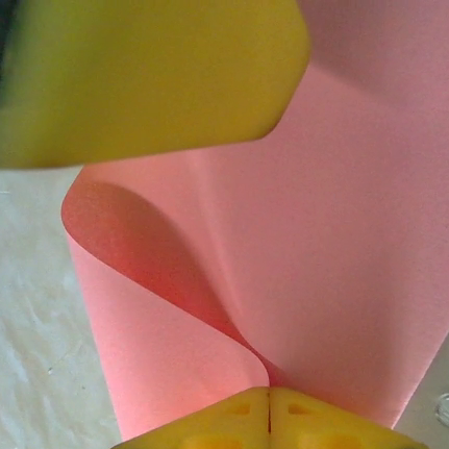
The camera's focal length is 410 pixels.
Measured from the fingertips, the pink sheet at (x=309, y=259) is 3.6 centimetres away.
